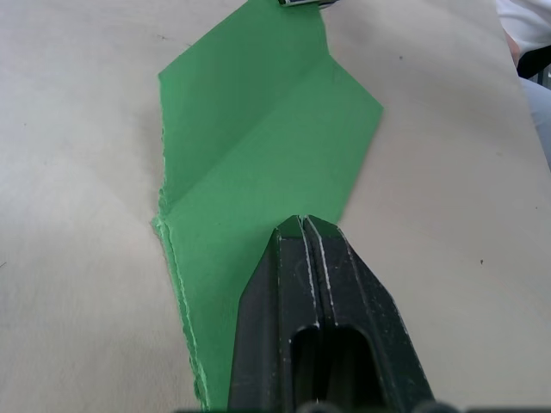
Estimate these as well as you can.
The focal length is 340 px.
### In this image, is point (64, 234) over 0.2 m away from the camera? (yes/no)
no

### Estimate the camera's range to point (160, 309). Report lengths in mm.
approximately 85 mm

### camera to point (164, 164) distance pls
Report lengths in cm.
approximately 10.3 cm

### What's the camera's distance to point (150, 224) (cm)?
approximately 9.5 cm

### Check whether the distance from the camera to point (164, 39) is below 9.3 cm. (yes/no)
no

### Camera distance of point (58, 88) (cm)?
approximately 11.3 cm

